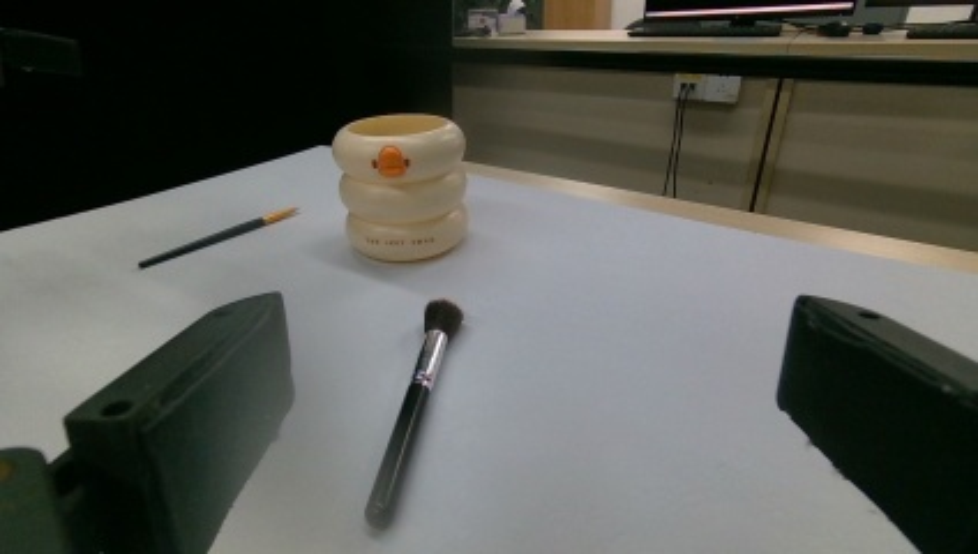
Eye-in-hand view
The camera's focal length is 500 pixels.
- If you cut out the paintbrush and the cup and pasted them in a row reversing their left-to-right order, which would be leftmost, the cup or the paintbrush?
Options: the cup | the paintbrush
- the cup
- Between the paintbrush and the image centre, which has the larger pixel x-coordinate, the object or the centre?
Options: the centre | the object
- the centre
